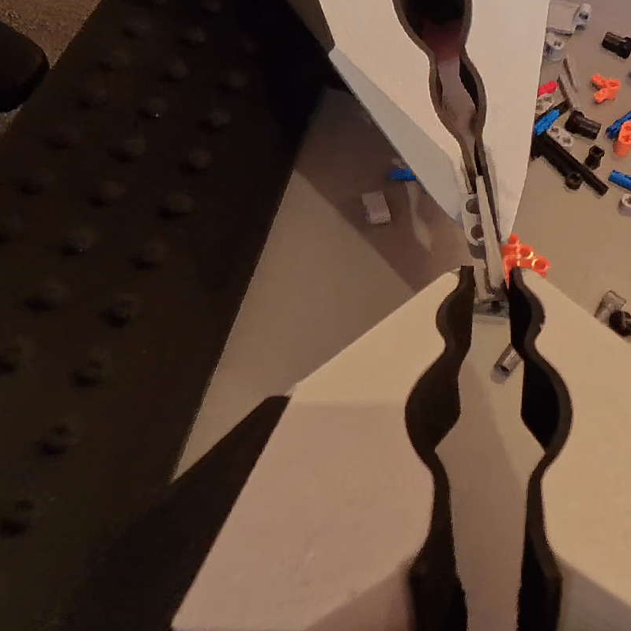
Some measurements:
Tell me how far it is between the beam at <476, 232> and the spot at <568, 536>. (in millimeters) 110 millimeters
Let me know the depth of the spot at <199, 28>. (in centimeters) 29.5 centimeters
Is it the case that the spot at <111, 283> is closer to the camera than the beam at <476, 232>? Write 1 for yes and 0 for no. 0
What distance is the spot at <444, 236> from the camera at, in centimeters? 25.6 centimeters
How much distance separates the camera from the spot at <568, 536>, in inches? 2.6 inches
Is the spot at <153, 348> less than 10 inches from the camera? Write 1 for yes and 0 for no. 1
